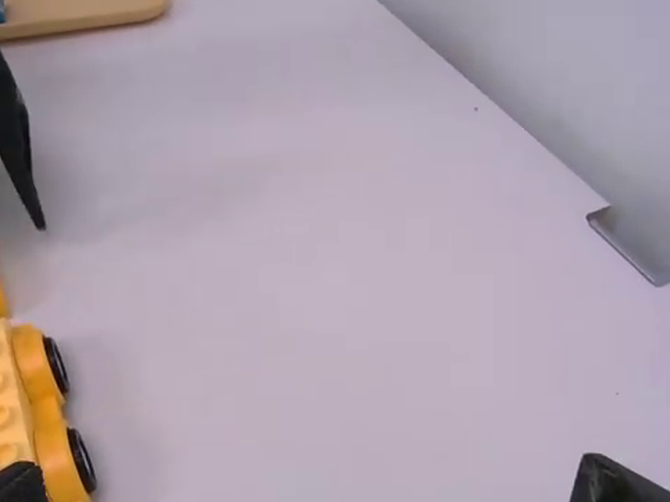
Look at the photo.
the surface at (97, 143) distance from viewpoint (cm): 35.8
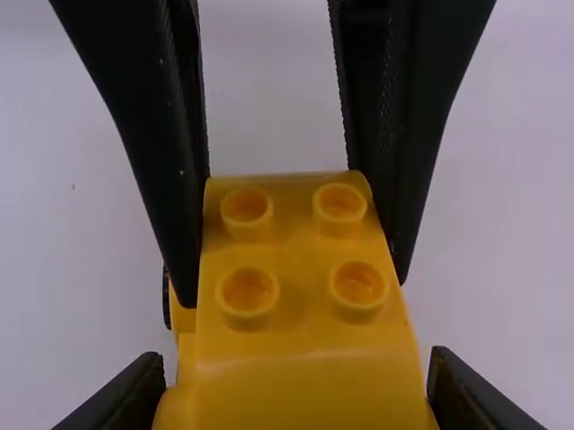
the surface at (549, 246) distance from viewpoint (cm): 16.0
